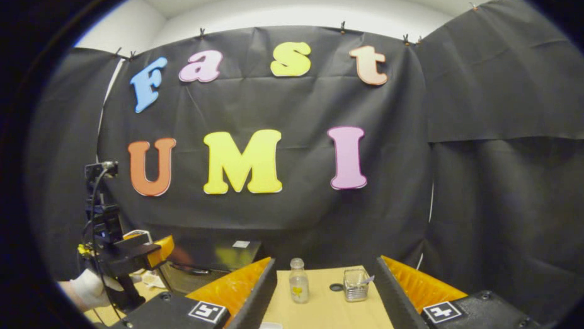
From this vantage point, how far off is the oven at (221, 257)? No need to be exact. 53 cm from the camera.
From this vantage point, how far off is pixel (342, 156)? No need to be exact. 85 cm from the camera.
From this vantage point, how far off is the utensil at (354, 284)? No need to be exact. 51 cm from the camera.
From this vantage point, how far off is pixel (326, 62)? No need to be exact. 92 cm from the camera.
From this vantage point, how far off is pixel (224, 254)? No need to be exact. 55 cm from the camera.
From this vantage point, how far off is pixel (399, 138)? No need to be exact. 87 cm from the camera.
